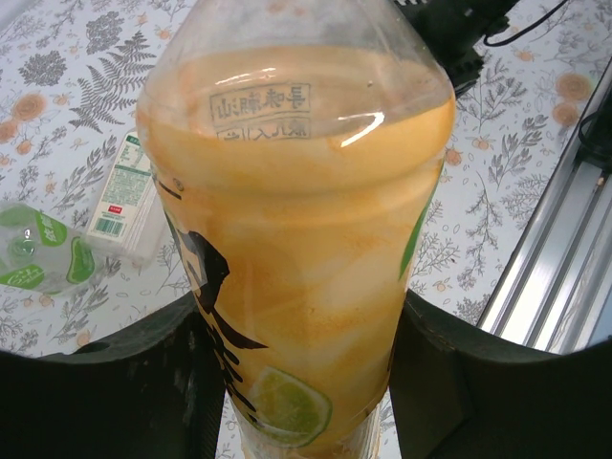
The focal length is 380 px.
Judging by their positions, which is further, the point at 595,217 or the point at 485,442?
the point at 595,217

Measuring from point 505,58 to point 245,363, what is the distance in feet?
1.665

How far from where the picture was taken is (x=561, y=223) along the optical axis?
383 millimetres

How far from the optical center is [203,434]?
99mm

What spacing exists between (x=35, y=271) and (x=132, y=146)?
143mm

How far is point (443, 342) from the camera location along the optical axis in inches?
3.19

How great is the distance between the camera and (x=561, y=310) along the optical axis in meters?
0.356

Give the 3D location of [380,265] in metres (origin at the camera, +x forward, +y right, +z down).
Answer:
(0.075, 0.016, 0.007)

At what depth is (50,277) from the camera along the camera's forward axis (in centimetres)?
32.7

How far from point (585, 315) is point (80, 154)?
566 millimetres

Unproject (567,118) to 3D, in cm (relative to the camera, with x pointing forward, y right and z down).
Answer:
(42.1, 30.1, -12.7)

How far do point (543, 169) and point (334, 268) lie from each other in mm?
427

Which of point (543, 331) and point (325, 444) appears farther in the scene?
point (543, 331)

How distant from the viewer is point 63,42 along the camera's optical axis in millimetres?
499

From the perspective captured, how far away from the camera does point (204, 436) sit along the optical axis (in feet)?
0.330

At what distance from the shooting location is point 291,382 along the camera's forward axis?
0.085 m

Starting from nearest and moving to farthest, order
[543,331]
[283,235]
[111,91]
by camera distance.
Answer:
[283,235]
[543,331]
[111,91]

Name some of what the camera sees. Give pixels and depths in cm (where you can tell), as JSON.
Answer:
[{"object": "amber bottle", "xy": [297, 220], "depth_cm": 6.1}, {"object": "clear bottle", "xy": [125, 196]}]
